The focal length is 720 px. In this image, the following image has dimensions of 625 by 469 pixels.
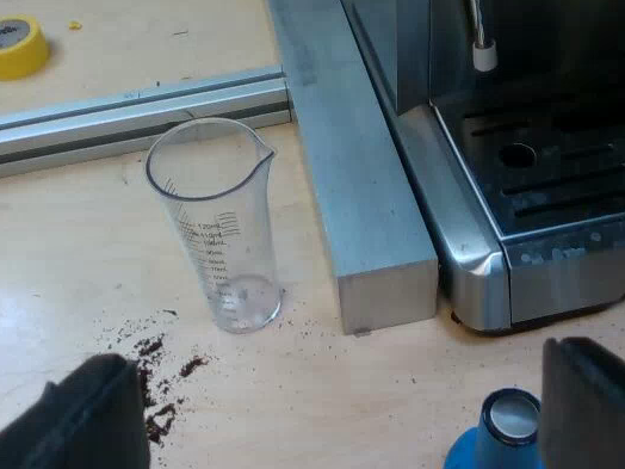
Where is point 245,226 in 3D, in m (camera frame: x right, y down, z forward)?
(-0.031, -0.004, 0.332)

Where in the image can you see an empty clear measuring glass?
(217, 222)

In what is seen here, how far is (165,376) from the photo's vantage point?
384mm

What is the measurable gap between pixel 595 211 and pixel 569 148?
0.153 feet

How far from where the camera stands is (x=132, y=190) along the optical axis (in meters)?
0.482

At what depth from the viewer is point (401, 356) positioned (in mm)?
377

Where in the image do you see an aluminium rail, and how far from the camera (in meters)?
[98, 122], 0.487 meters

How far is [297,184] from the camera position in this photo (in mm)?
470

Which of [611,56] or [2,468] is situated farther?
[611,56]

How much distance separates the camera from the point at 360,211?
1.245 ft

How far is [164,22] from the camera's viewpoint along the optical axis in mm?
616

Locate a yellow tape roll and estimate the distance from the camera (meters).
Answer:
(10, 47), 0.571 meters

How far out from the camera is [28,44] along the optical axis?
57.4cm

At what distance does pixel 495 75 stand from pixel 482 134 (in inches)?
1.70

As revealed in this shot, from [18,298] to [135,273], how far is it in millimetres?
68

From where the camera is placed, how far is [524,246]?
347mm

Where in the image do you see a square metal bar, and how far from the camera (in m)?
(342, 139), 0.419 m

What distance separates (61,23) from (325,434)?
0.451 m

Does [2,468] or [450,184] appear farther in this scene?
[450,184]

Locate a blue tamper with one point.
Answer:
(501,451)

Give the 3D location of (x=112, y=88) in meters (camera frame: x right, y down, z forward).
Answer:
(-0.153, -0.111, 0.559)
